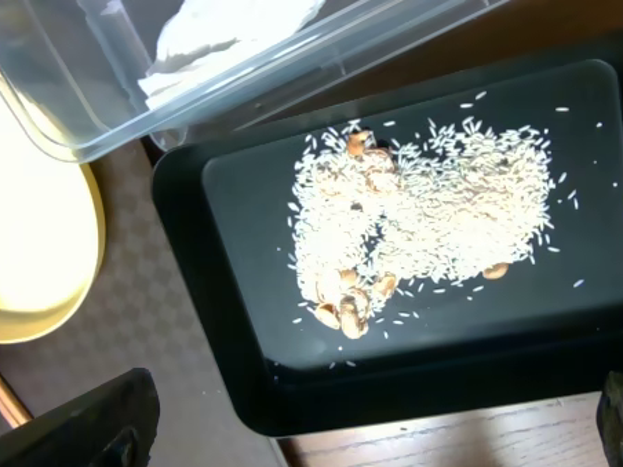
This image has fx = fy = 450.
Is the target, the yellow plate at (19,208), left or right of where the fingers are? left
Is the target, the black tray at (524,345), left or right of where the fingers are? right
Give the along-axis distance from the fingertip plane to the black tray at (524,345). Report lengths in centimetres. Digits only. 17
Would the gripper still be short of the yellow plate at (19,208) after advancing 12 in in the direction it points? no
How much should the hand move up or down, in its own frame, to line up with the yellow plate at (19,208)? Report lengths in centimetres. down by 3
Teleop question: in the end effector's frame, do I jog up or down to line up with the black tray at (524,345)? down
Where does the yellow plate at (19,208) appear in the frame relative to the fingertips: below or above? above
